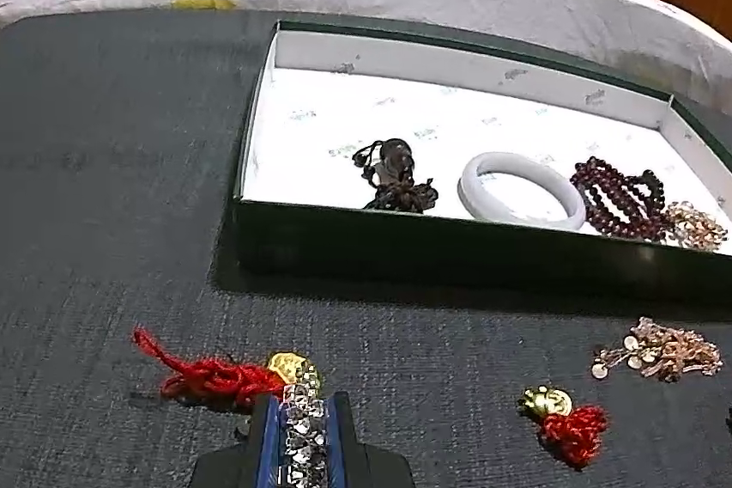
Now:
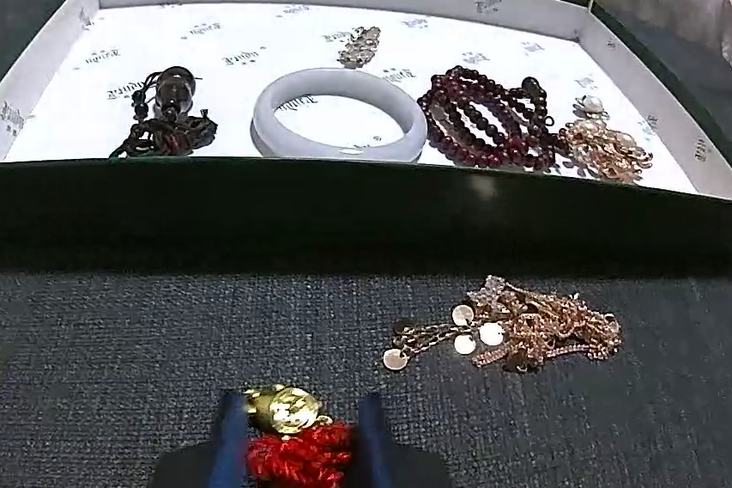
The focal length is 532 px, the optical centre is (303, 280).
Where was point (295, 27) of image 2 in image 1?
[456, 109]
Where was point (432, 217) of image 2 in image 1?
[613, 274]
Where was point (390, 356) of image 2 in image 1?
[596, 369]
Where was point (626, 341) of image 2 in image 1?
[724, 363]
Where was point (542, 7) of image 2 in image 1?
[635, 101]
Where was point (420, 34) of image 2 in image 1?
[547, 122]
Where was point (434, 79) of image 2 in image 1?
[578, 166]
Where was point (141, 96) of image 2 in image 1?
[363, 159]
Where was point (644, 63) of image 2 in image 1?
[716, 153]
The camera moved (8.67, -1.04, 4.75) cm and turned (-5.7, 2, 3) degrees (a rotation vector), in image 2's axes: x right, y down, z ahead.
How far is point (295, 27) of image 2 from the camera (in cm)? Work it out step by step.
Match in image 1: (456, 109)
Lens distortion: too large to triangulate
Depth by eye: about 27.1 cm
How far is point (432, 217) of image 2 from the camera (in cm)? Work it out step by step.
Match in image 1: (613, 274)
Lens distortion: too large to triangulate
Depth by eye: about 15.6 cm
